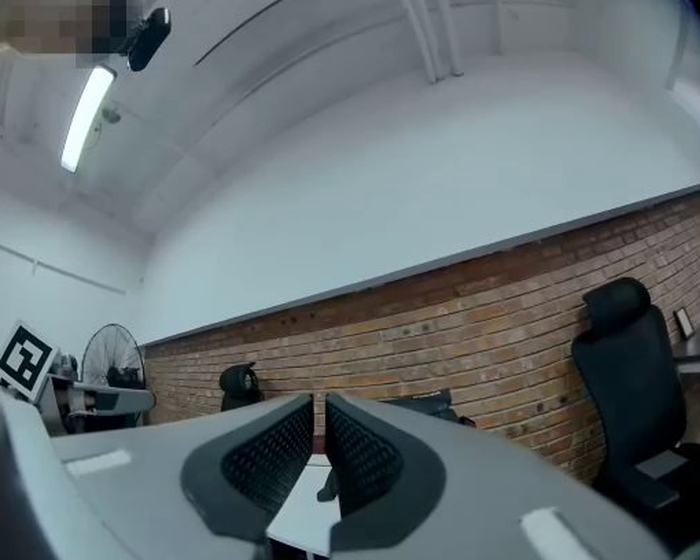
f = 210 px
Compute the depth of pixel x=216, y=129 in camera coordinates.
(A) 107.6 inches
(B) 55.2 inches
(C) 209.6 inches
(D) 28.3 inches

(B)

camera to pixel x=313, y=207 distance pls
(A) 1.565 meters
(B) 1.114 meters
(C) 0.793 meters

(B)

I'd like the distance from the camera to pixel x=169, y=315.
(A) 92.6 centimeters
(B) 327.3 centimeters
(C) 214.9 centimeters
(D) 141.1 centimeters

(D)

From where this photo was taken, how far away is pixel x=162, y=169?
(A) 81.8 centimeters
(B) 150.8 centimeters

(B)

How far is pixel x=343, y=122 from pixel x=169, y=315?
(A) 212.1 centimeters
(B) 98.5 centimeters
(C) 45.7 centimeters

(A)

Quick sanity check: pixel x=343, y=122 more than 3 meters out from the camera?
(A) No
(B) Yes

(A)

